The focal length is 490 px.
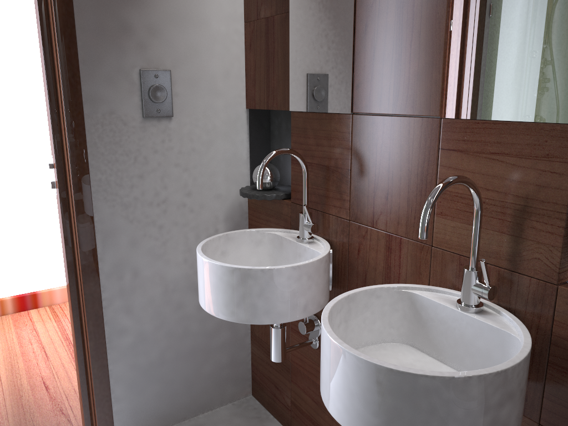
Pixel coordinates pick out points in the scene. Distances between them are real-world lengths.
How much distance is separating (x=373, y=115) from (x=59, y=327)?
2372 millimetres

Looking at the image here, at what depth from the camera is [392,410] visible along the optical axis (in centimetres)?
86

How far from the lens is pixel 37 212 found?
305cm

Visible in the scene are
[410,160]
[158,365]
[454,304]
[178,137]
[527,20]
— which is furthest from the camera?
[158,365]

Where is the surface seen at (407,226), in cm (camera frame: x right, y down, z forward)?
(33, 3, 130)

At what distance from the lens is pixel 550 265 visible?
0.99 meters

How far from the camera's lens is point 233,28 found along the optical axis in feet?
6.03

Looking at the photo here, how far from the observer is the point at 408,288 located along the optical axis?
1.21 metres

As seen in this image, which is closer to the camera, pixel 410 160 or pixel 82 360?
pixel 410 160

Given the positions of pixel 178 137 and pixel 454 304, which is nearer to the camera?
pixel 454 304

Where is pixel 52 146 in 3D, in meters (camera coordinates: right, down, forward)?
(-0.78, -0.22, 1.66)

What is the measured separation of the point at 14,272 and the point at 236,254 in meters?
2.01

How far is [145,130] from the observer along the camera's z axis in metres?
1.73

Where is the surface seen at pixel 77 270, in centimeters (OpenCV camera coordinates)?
(-73, 20, 174)

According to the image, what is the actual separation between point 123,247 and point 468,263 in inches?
46.5

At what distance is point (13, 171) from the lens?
9.61ft

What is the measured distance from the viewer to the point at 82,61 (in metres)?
1.58

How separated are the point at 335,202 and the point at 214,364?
3.21ft

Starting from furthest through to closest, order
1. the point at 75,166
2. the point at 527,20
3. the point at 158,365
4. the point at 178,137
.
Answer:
the point at 158,365 → the point at 178,137 → the point at 75,166 → the point at 527,20

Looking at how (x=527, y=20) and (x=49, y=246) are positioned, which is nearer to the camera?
(x=527, y=20)

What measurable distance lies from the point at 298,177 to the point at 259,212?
1.04 feet

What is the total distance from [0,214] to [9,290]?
18.9 inches

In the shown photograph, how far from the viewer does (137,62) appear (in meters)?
1.67
